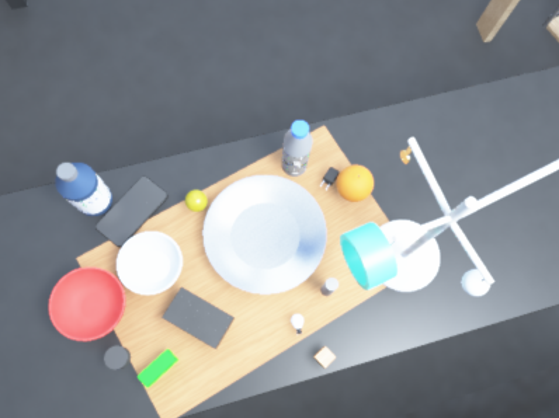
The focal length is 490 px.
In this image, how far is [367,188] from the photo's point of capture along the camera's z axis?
0.945 meters

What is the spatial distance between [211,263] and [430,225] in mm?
425

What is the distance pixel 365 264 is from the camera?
0.686 meters

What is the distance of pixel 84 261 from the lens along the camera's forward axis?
36.93 inches

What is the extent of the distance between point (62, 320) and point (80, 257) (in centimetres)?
12.6

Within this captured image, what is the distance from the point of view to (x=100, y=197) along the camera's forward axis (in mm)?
919

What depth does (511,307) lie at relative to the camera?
94.1cm

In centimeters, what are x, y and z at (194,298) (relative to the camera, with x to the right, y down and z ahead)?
(-15.7, 16.5, 89.5)

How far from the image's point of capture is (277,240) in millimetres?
961

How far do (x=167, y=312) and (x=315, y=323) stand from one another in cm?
27.6

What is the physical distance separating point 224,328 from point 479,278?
44.8cm

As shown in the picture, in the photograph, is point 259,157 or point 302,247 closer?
point 302,247

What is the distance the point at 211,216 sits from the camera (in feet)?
3.127

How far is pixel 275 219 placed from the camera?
975mm

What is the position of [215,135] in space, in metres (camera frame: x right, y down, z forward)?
(-0.252, -0.289, 1.957)
